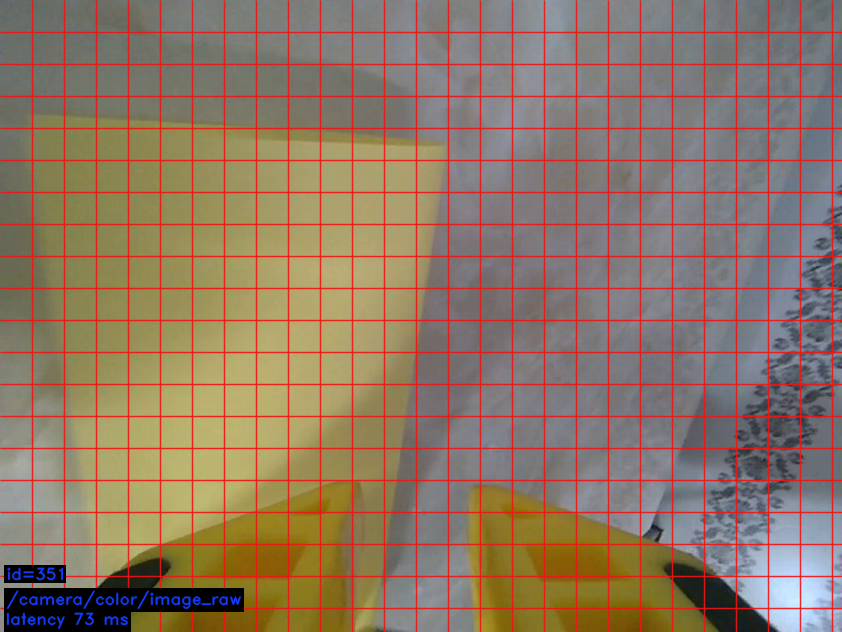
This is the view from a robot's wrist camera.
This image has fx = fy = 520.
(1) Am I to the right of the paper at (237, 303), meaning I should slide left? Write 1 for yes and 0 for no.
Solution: 1
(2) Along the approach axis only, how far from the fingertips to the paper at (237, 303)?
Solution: 0.041 meters
